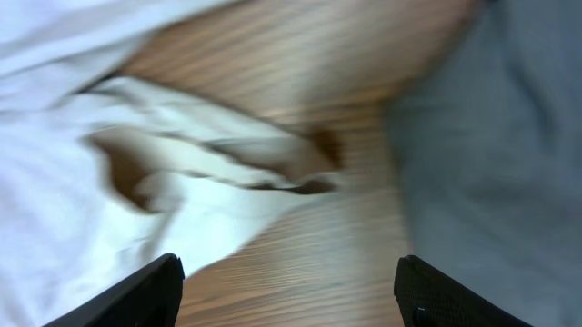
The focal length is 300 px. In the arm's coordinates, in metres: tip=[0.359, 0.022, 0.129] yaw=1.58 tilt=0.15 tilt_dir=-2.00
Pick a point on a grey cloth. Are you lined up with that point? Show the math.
Grey cloth: pixel (486, 123)
Spot straight below the gripper: (313, 144)
Offset right in the picture ≈ 0.106 m
Offset up in the picture ≈ 0.025 m
Picture right, in the arm's axes = (cos(yaw), sin(yaw)) = (cos(1.58), sin(1.58)) = (-0.009, 1.000)
Picture up, in the arm's axes = (-sin(yaw), cos(yaw)) = (-1.000, -0.009)
Move = offset right * picture right + offset up * picture up = 0.106 * (-0.009, 1.000) + 0.025 * (-1.000, -0.009) = (-0.026, 0.106) m
Target = tip + move = (0.359, 0.022) + (-0.026, 0.106) = (0.333, 0.128) m
Length of the move = sqrt((-0.026)^2 + 0.106^2) = 0.109 m
Lined up (within 0.02 m)? 0.109 >= 0.02, so no
